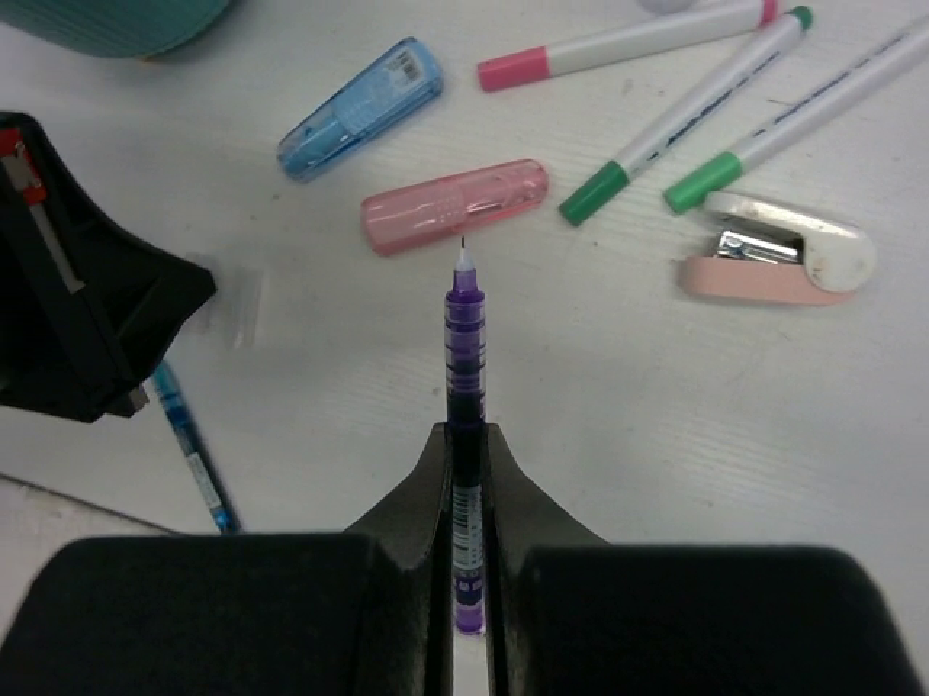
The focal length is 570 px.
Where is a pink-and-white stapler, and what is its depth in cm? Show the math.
Location: (777, 254)
Endpoints: (775, 302), (785, 204)
Size in pixels = sqrt((785 - 775)^2 + (302 - 204)^2) = 99 px
True size ≈ 3.8 cm
Distance = focal length * true size / size in pixels = 570 * 3.8 / 99 = 21.9 cm
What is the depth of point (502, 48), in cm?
25.2
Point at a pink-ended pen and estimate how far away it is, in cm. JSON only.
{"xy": [624, 44], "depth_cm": 23.8}
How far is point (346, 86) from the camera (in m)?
0.253
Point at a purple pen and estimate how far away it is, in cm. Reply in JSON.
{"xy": [465, 312], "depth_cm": 12.9}
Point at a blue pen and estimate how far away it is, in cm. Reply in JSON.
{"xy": [189, 450], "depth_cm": 29.4}
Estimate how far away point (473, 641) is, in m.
0.113
